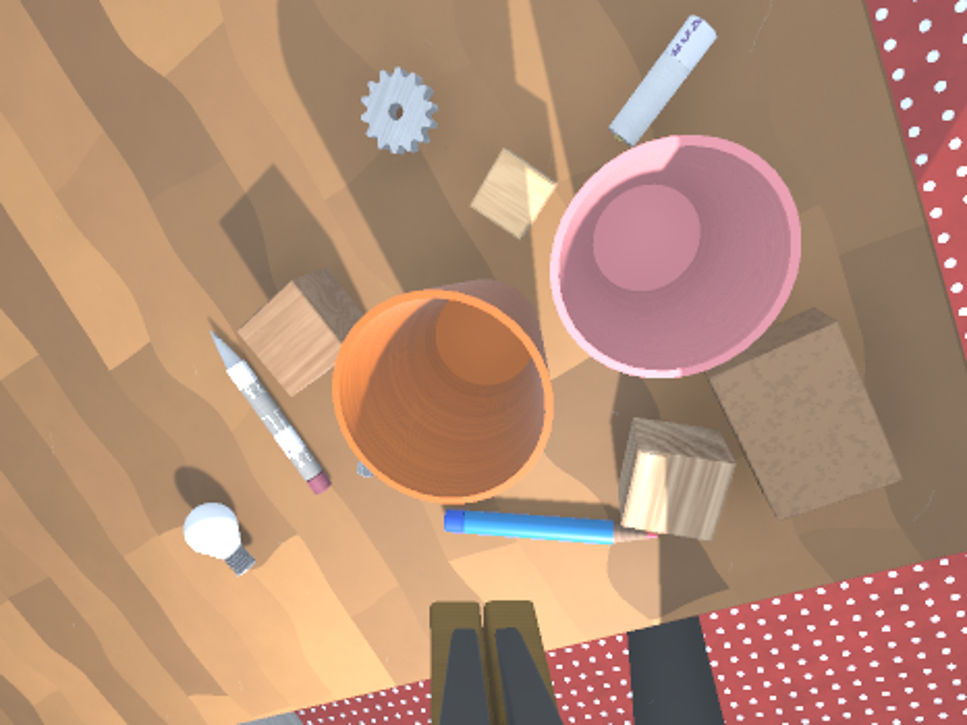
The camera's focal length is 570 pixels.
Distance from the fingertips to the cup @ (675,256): 0.231 m.
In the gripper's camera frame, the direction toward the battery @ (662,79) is up.
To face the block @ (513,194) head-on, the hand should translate 0.030 m right and 0.065 m up.
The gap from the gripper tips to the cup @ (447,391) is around 0.206 m.
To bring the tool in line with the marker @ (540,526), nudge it right.
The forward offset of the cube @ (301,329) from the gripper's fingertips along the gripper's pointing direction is 0.204 m.
